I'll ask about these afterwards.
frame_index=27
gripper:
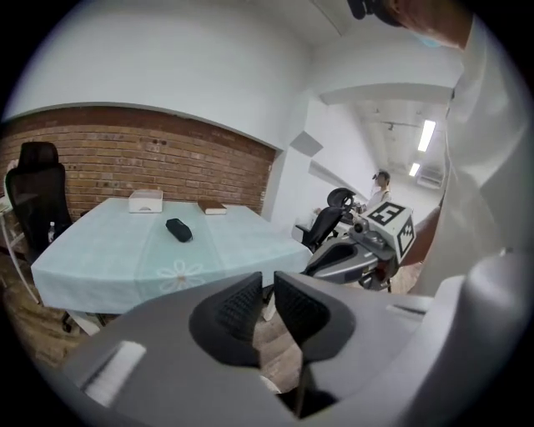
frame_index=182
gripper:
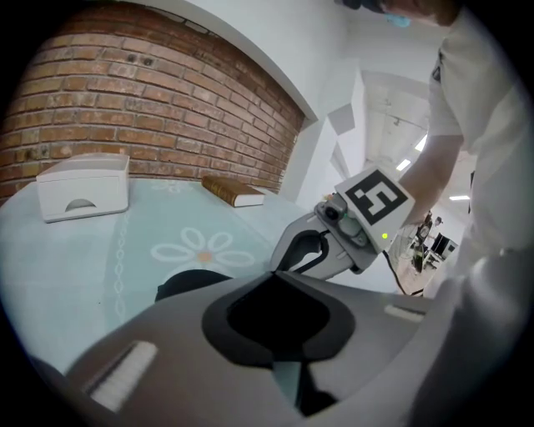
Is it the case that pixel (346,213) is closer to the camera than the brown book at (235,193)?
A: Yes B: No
A: Yes
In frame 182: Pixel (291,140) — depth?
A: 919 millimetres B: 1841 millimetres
A: 919 millimetres
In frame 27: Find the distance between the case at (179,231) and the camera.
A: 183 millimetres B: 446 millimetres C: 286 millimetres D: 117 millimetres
B: 446 millimetres
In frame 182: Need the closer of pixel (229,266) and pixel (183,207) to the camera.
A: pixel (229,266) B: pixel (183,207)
A: pixel (229,266)
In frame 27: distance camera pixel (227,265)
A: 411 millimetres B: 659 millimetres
A: 411 millimetres
